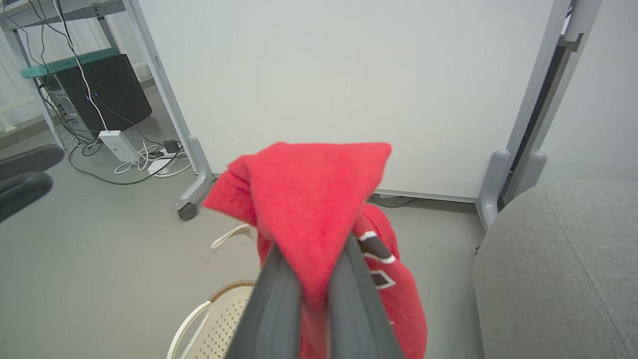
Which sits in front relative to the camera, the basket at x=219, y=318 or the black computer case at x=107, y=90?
basket

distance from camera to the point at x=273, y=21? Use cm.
56.9

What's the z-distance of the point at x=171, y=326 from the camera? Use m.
0.558

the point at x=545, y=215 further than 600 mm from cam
No

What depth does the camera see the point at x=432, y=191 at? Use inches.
28.4

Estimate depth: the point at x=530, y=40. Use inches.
17.8

